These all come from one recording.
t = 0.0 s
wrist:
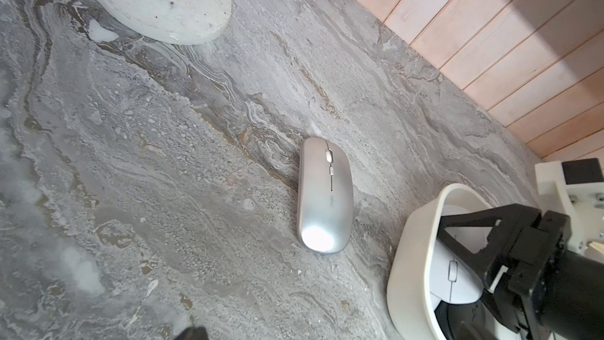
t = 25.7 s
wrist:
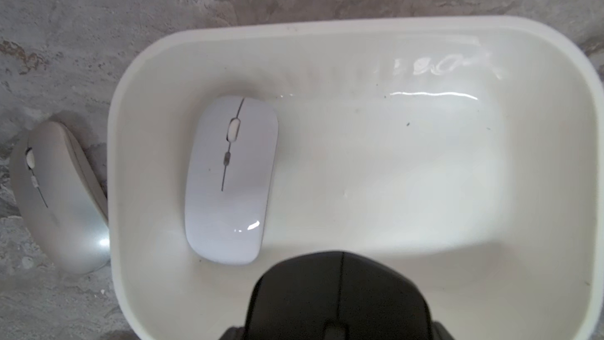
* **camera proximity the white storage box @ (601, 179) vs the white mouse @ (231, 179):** white storage box
